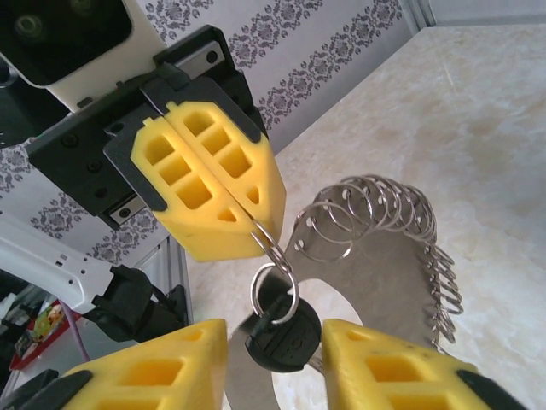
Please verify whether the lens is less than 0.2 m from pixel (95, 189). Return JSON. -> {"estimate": true}
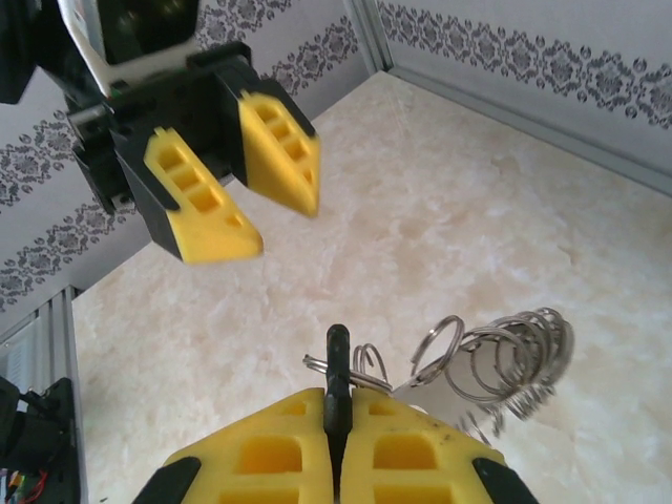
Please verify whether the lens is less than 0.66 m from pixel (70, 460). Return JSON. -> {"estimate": true}
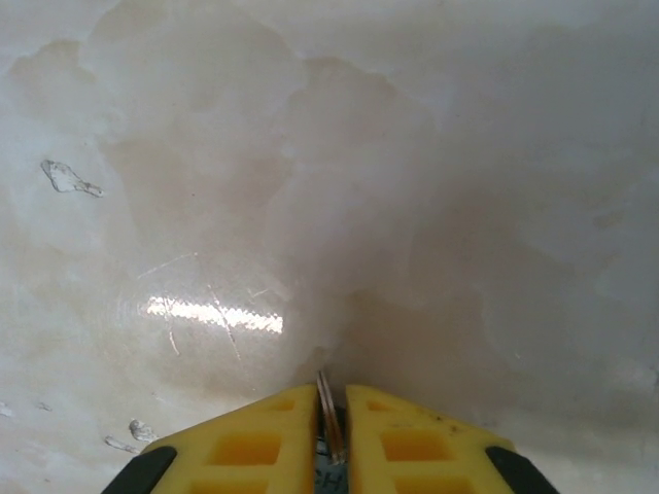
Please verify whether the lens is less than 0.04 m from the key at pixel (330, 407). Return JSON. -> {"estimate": false}
